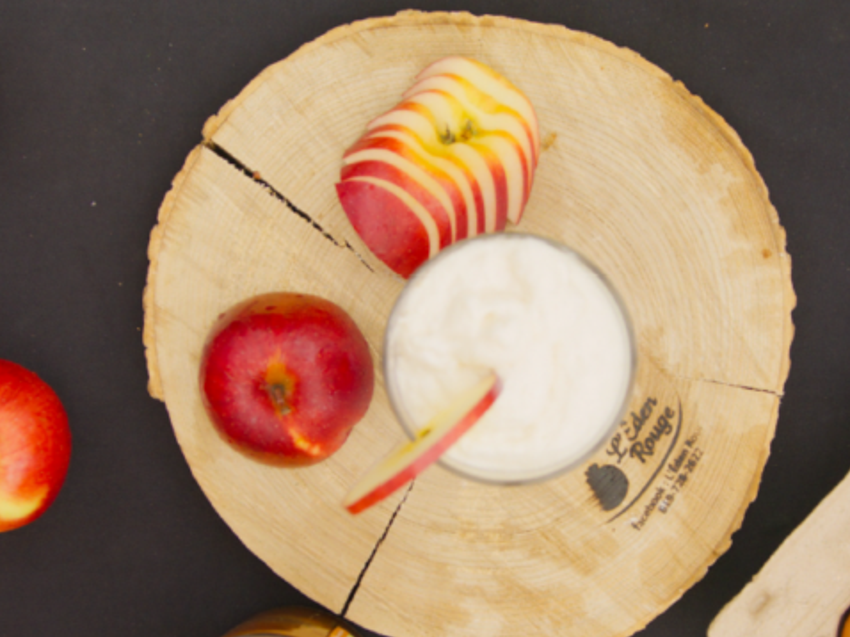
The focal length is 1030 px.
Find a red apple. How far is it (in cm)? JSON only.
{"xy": [441, 164], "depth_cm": 38.6}
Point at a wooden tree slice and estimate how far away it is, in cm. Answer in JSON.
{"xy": [582, 200], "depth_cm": 41.0}
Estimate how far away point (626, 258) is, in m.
0.410
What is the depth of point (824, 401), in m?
0.499
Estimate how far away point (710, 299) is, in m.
0.409
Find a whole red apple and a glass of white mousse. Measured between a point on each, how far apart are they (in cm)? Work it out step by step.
Whole red apple: pixel (287, 378), depth: about 37.4 cm
Glass of white mousse: pixel (518, 344), depth: about 35.6 cm
Offset in the image plane: about 8.5 cm
Depth offset = 37.4 - 35.6 = 1.8 cm
Distance = sqrt(offset in the image plane^2 + depth offset^2) = sqrt(8.5^2 + 1.8^2) = 8.7 cm
